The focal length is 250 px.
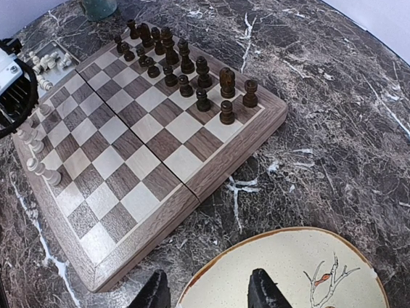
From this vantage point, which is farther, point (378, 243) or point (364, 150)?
point (364, 150)

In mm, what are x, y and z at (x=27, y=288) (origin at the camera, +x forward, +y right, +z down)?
(221, -219, 165)

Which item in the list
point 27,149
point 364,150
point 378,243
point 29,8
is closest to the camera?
point 378,243

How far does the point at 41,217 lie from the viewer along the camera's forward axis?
0.860 ft

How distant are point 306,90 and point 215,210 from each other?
7.66 inches

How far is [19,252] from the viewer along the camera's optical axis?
242 millimetres

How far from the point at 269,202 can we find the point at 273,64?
19.6 centimetres

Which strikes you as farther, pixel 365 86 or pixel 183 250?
pixel 365 86

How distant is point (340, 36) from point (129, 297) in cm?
47.8

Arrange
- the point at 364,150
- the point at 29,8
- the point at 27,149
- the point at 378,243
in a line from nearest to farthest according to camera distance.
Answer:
the point at 378,243, the point at 364,150, the point at 27,149, the point at 29,8

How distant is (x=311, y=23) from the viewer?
14.51 inches

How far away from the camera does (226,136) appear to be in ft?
0.835

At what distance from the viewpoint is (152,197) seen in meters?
0.233

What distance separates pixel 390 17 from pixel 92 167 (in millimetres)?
527

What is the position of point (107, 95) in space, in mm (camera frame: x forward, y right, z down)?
(301, -127, -76)

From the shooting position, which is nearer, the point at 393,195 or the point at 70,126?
the point at 393,195

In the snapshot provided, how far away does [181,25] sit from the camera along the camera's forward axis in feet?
1.295

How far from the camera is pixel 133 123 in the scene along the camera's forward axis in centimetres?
27.6

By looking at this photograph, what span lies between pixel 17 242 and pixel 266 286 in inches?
12.85

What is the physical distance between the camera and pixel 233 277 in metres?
0.201

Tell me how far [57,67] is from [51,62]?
0.017m

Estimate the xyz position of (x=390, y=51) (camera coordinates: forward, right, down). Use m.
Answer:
(0.325, 0.321, -0.178)

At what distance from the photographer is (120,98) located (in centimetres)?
29.7
